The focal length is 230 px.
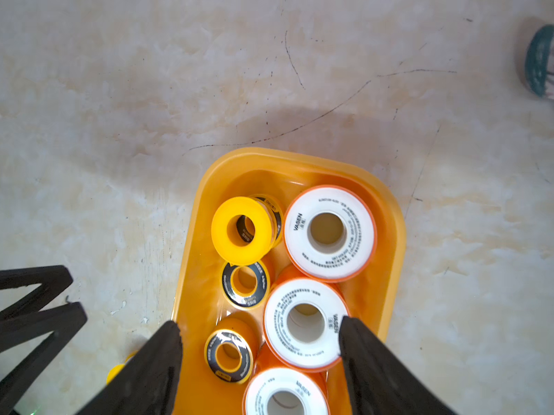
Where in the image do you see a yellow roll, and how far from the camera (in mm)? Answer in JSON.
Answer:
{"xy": [240, 230], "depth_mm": 226}

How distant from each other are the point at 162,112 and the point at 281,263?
220 millimetres

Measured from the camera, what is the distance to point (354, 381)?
0.296 ft

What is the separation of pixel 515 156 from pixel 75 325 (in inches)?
14.08

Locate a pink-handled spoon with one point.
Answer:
(551, 61)

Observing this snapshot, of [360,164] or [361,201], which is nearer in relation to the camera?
[361,201]

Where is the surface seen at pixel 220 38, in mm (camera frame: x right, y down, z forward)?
(-66, -183, 260)

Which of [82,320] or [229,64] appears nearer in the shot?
[82,320]

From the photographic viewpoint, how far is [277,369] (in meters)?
0.199

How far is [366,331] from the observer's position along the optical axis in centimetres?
8.7

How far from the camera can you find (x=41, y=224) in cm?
31.0

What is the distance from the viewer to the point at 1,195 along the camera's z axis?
324 millimetres

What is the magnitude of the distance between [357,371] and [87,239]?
351 mm

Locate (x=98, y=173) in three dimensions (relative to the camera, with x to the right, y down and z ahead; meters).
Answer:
(-0.237, -0.042, 0.291)

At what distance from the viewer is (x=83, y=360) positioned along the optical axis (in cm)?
29.9

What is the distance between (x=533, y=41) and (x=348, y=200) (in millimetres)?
194

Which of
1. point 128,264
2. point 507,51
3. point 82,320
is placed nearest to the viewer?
point 82,320

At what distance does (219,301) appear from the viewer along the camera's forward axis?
10.19 inches

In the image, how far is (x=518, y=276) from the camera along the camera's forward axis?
21.5 cm
